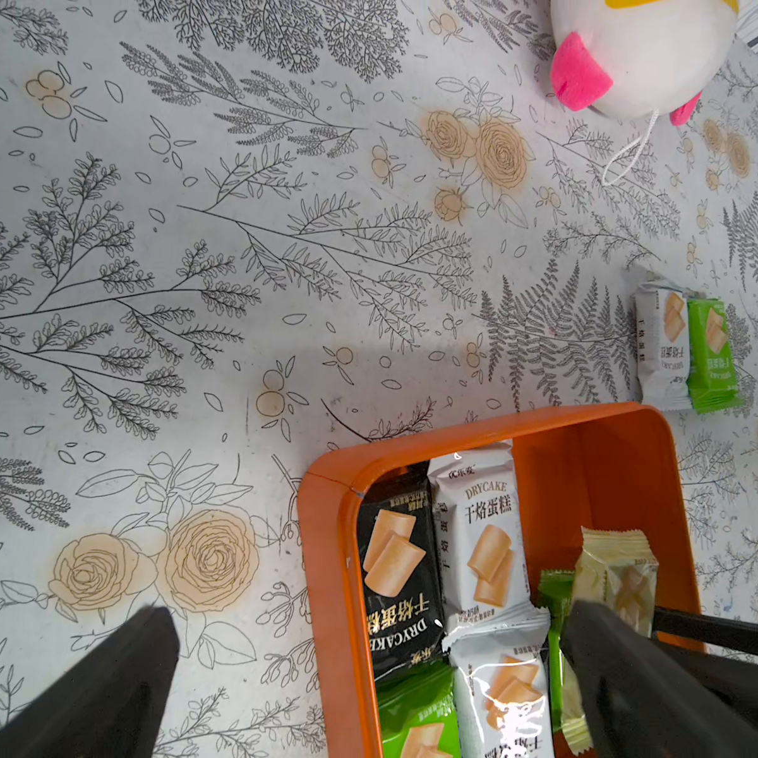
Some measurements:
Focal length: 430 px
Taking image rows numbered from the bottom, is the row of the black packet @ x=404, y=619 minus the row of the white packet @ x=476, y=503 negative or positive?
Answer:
negative
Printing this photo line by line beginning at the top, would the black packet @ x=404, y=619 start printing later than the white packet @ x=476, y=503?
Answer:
yes
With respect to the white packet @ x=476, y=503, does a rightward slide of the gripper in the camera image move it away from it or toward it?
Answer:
toward it
